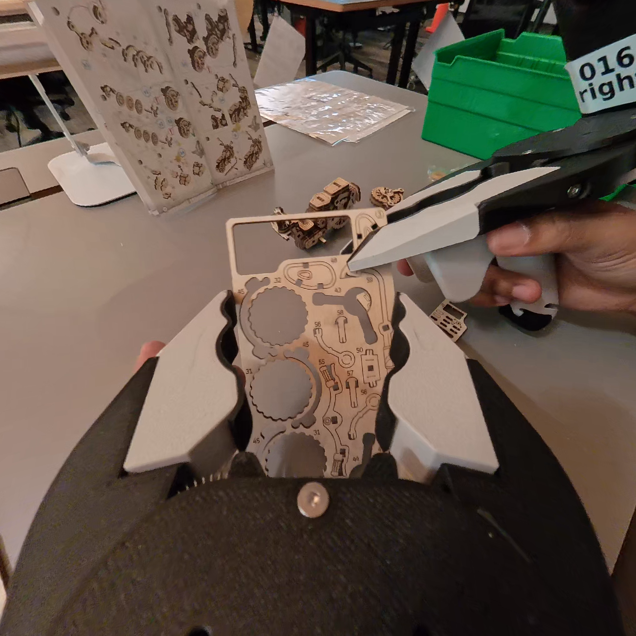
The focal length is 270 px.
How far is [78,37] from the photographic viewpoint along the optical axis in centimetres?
21.2

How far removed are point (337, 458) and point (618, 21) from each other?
243mm

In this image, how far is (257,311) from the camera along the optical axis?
0.146 meters

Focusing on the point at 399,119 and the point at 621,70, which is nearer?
the point at 621,70

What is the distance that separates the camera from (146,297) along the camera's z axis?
0.240 meters

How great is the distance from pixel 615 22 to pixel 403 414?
7.87 inches

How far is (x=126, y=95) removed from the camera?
0.246m

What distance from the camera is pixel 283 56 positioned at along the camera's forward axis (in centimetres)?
205.2

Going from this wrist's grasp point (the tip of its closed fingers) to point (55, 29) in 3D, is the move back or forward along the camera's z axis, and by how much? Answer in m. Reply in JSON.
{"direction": "forward", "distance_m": 0.050}

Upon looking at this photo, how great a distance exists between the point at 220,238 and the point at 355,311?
0.204 metres

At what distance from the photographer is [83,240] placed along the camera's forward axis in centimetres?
28.5

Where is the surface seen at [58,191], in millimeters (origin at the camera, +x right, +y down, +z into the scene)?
(-333, -163, 343)

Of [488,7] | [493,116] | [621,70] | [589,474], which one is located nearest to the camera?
[621,70]

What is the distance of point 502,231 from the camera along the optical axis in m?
0.135

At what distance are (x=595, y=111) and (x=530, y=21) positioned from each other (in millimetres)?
3406

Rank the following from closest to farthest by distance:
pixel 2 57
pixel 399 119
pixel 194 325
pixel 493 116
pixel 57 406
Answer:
1. pixel 194 325
2. pixel 57 406
3. pixel 2 57
4. pixel 493 116
5. pixel 399 119

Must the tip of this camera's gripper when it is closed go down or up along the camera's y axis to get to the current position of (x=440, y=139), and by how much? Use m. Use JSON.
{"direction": "up", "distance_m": 0.261}

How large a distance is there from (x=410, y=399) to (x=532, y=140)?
0.189 meters

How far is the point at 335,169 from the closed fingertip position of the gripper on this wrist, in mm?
297

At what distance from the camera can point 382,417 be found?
0.078m

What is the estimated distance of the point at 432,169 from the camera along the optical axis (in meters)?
0.376

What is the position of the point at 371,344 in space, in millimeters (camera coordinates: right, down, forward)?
(30, 15, 148)

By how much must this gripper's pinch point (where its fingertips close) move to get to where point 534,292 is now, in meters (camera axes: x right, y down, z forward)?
(0.131, -0.001, 0.008)

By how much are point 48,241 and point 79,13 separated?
201mm

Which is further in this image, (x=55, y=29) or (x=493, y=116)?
(x=493, y=116)

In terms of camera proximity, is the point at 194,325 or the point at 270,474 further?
the point at 270,474

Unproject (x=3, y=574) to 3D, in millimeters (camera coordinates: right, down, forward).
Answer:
(-159, 129, 134)
